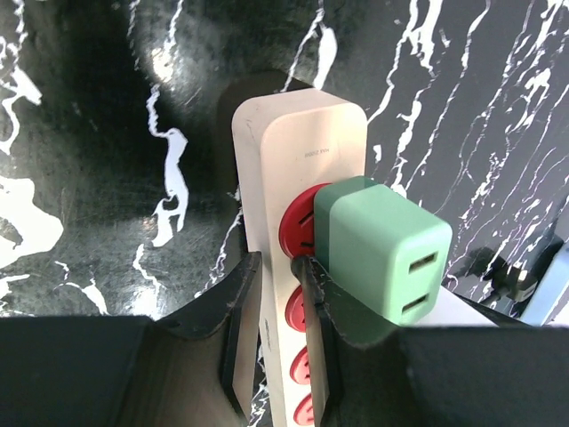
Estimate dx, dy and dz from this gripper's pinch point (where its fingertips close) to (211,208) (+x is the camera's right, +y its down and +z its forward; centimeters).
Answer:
(-3.1, -2.3, 0.6)

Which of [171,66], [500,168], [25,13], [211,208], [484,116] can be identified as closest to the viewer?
[25,13]

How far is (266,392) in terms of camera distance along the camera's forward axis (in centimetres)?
26.7

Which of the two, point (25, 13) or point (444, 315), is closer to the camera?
point (25, 13)

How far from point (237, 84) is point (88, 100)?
0.052 m

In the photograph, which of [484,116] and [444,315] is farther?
[484,116]

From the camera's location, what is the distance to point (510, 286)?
14.60 inches

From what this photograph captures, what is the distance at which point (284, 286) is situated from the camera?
0.152 m

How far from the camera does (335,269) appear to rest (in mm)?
131

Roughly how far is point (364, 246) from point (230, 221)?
0.074m

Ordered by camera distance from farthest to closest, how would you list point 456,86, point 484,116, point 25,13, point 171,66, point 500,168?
1. point 500,168
2. point 484,116
3. point 456,86
4. point 171,66
5. point 25,13

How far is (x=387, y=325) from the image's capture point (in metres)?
0.076

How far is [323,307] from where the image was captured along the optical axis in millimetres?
89

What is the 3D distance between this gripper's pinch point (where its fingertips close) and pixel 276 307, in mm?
22

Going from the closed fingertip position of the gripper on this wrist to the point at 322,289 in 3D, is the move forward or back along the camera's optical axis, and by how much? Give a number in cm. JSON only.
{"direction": "back", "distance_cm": 4.8}

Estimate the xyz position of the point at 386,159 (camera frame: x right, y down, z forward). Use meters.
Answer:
(0.057, -0.032, 0.196)

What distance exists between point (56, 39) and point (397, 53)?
0.449ft

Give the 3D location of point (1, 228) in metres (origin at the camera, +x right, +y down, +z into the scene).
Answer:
(-0.097, 0.004, 0.117)

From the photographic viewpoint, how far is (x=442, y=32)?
16.9 cm

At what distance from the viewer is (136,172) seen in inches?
5.10

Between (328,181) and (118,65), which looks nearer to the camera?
(118,65)

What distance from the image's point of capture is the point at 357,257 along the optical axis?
0.382 ft

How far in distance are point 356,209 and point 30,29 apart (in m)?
0.109

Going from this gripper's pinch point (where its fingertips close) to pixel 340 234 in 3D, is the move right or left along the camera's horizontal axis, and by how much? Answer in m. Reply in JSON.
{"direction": "right", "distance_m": 0.021}

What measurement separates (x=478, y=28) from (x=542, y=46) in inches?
2.76

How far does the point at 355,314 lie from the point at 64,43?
0.111m

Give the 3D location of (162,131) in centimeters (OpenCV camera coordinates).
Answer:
(-4.5, -3.1, 12.7)
